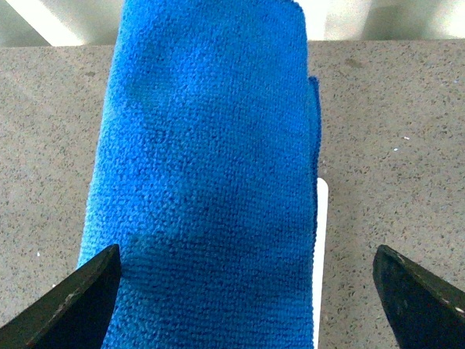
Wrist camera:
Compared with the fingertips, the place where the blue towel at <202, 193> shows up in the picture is higher.
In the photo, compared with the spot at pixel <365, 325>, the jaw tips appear higher.
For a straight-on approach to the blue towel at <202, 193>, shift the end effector 0.013 meters left and 0.015 meters up.
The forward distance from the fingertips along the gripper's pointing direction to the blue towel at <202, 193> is 0.015 meters.
